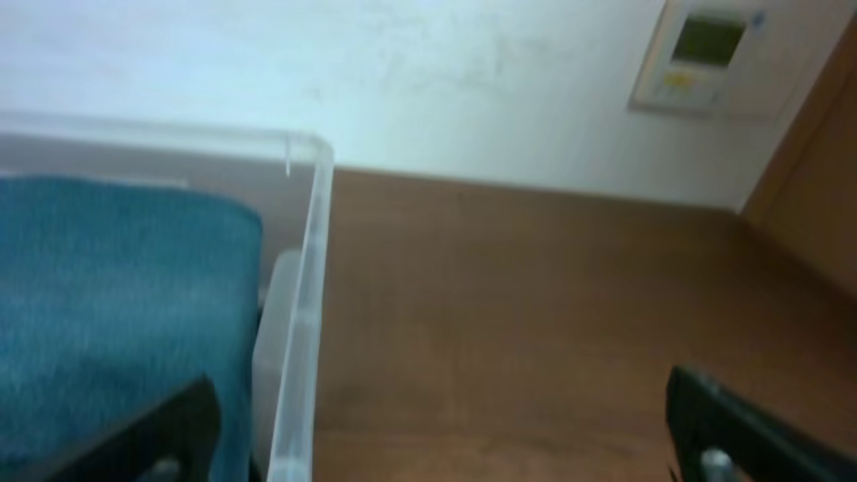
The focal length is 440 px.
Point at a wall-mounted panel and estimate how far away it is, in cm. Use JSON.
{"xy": [699, 55], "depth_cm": 52.9}
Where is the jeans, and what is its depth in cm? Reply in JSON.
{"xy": [122, 308], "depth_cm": 18.8}
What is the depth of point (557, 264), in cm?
46.9
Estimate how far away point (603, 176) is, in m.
0.630
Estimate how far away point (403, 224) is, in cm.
49.8
